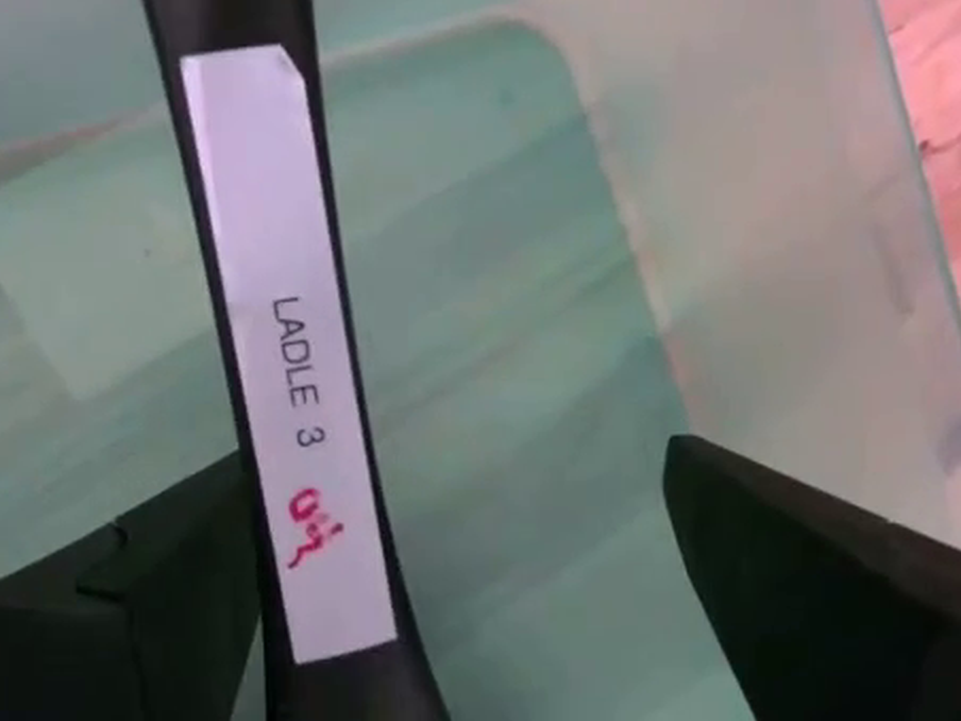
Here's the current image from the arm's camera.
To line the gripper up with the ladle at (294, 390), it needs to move 1 inch to the left.
